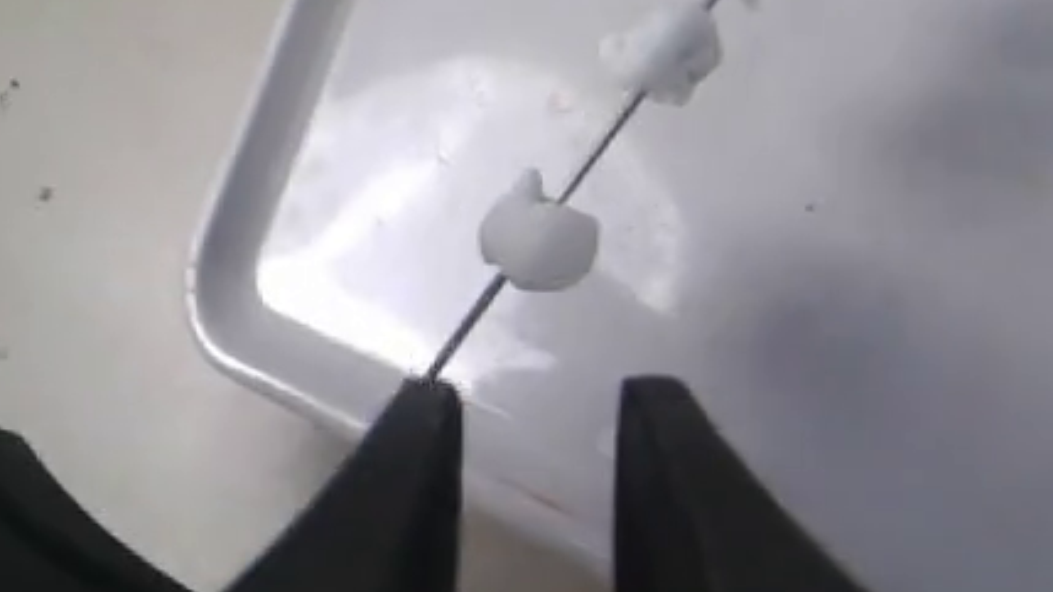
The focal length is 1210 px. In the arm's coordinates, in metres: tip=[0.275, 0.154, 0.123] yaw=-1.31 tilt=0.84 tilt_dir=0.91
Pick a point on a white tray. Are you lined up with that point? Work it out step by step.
White tray: pixel (973, 249)
Where the gripper would land if it went straight down: (934, 487)
Offset right in the image ≈ 0.010 m
Offset up in the image ≈ 0.045 m
Image right, in the arm's axes = (cos(yaw), sin(yaw)) = (cos(-1.31), sin(-1.31)) = (0.258, -0.966)
Image up, in the arm's axes = (-sin(yaw), cos(yaw)) = (0.966, 0.258)
Move = offset right · image right + offset up · image up = 0.010 · (0.258, -0.966) + 0.045 · (0.966, 0.258) = (0.046, 0.002) m
Goal = tip + move = (0.275, 0.154) + (0.046, 0.002) = (0.321, 0.156) m
Distance to move = √(0.046² + 0.002²) = 0.046 m
Lined up (within 0.02 m)? 0.046 ≥ 0.02, so no
